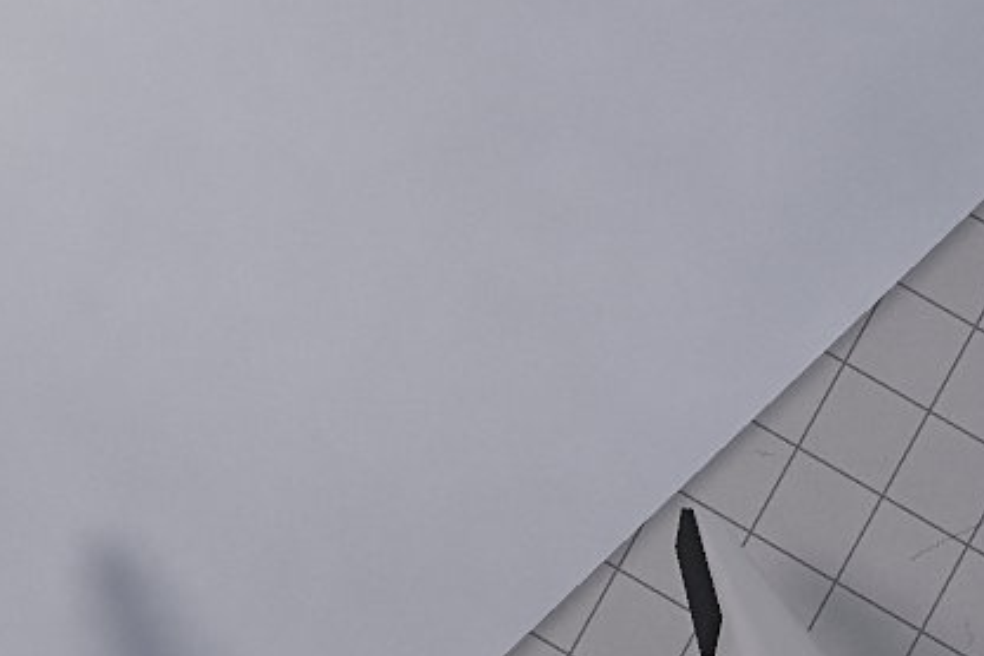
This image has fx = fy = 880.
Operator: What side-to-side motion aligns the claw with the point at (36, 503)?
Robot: left 4.7 cm
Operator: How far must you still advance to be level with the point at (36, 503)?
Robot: approximately 1.8 cm
